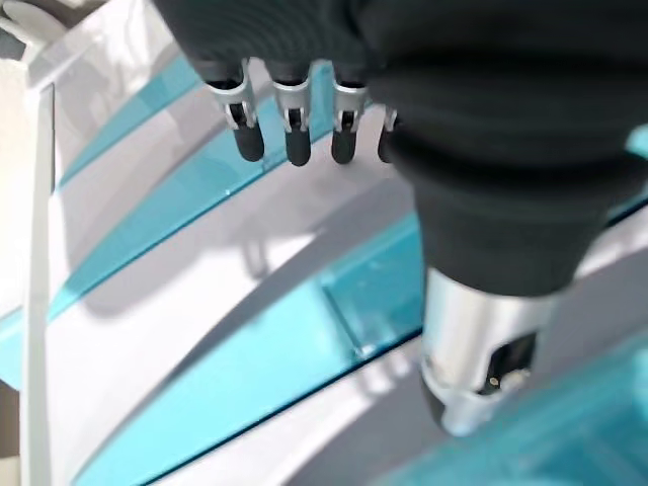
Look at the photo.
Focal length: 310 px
estimated 3D distance, the surface at [203, 316] to the surface at [208, 305]: 0.3 in.
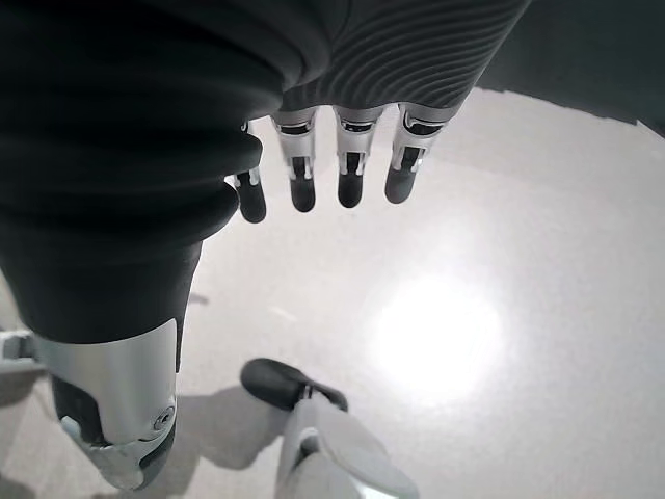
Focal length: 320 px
estimated 3D distance, the surface at [505, 207] to the floor seen at [468, 261]: 5.2 in.
